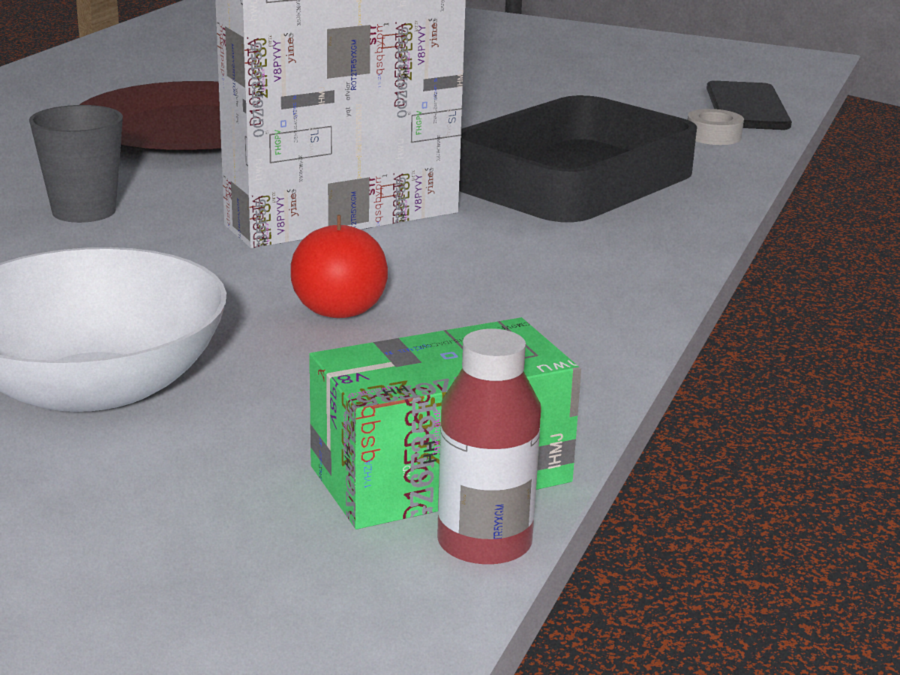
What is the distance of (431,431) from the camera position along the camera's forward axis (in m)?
0.732

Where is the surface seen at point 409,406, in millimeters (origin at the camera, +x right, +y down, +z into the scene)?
(-20, 34, 720)

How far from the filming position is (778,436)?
2179mm

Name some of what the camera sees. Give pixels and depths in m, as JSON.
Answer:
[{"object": "phone", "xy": [750, 103], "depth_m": 1.438}, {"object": "bowl", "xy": [102, 323], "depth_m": 0.919}]

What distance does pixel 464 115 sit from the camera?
139.9 centimetres

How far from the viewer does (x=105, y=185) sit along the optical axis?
1108 millimetres

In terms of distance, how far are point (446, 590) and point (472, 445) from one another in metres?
0.072

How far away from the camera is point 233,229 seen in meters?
1.100

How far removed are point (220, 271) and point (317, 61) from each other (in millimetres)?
167

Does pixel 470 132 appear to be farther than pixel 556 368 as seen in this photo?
Yes

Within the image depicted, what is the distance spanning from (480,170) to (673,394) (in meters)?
0.322

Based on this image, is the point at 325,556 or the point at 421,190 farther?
the point at 421,190

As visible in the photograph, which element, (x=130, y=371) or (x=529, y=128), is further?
(x=529, y=128)

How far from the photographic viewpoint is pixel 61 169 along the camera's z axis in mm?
1089

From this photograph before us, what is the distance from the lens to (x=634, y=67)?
1.584 metres

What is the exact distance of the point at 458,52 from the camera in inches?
43.25

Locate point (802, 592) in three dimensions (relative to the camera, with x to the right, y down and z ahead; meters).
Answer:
(0.446, 0.322, 1.818)

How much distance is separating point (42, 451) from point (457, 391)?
0.258 meters
